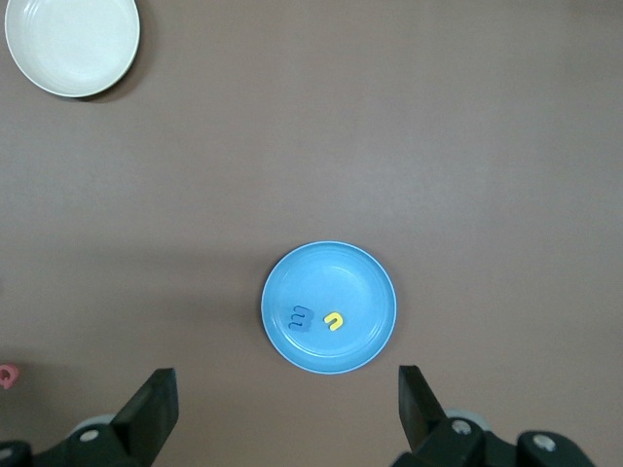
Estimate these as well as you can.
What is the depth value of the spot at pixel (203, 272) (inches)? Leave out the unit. 22.7
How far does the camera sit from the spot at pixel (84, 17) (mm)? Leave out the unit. 557
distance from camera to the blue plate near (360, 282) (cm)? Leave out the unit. 56.1
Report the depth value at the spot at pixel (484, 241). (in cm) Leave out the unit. 55.8
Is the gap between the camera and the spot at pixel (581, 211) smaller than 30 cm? No.
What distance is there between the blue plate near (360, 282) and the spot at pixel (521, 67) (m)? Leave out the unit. 0.393
